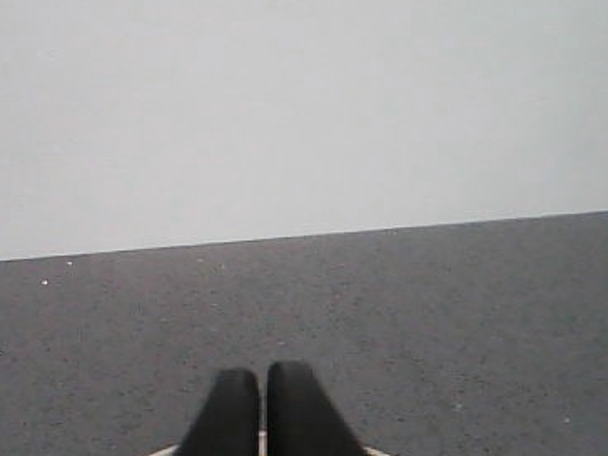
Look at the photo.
Operator: Relative to the camera, is the spot at pixel <503, 418> nearer than the spot at pixel <425, 137>?
[a] No
[b] Yes
Robot: [b]
Operator: Can you measure the spot at pixel <263, 4> to the spot at pixel <329, 102>?
[a] 18.5 cm
[b] 9.8 cm
Robot: [b]
Operator: What is the distance between the camera and the spot at pixel <329, 102>?
[a] 68.2 cm
[b] 39.3 cm
[c] 118.3 cm
Robot: [a]
Operator: What's the spatial distance between the spot at pixel <10, 159> and the spot at pixel <503, 418>?
[a] 43.2 cm
[b] 92.3 cm
Robot: [a]
